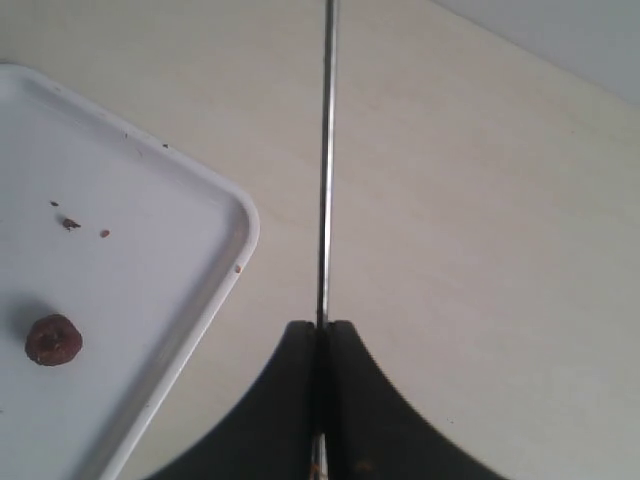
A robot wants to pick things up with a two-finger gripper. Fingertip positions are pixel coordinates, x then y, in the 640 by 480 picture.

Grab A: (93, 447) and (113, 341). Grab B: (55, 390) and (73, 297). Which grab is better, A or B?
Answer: B

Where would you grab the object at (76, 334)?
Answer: [[43, 388], [77, 298]]

